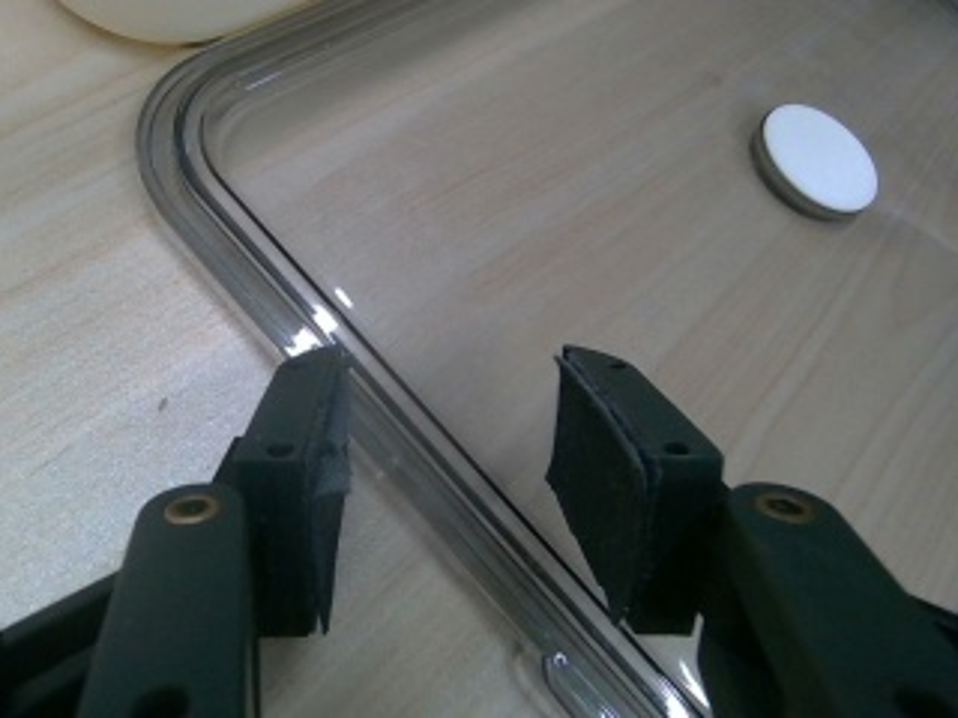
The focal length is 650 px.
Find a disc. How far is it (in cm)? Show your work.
Location: (818, 160)
Edges: (765, 114), (863, 211)
Span in the image = sqrt((863 - 765)**2 + (211 - 114)**2) = 138 px
Actual span ~ 3.6 cm
Distance from the camera = focal length * actual span / span in the image = 650 * 3.6 / 138 = 17.0 cm
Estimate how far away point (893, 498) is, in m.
0.14
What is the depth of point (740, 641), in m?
0.06
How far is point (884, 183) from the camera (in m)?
0.19
